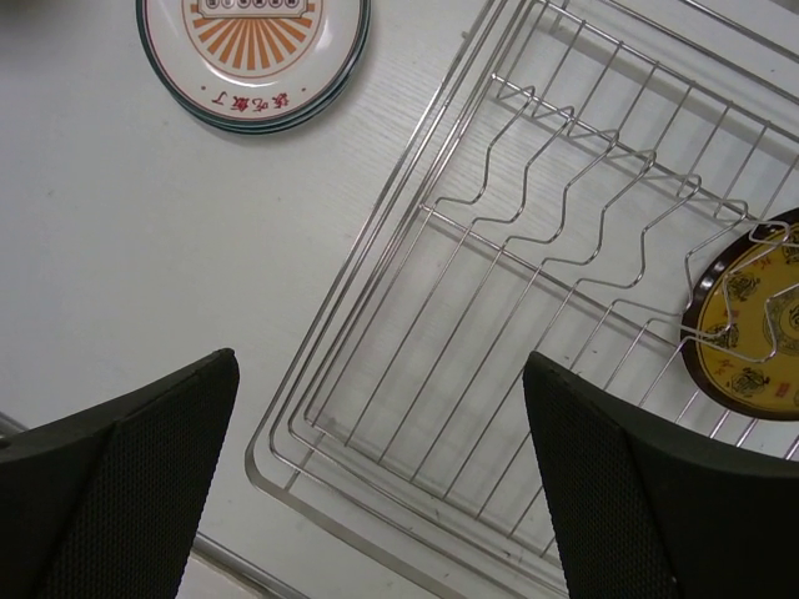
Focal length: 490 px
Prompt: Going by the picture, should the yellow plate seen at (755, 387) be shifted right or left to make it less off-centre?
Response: Left.

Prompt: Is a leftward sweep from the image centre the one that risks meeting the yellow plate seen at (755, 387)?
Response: No.

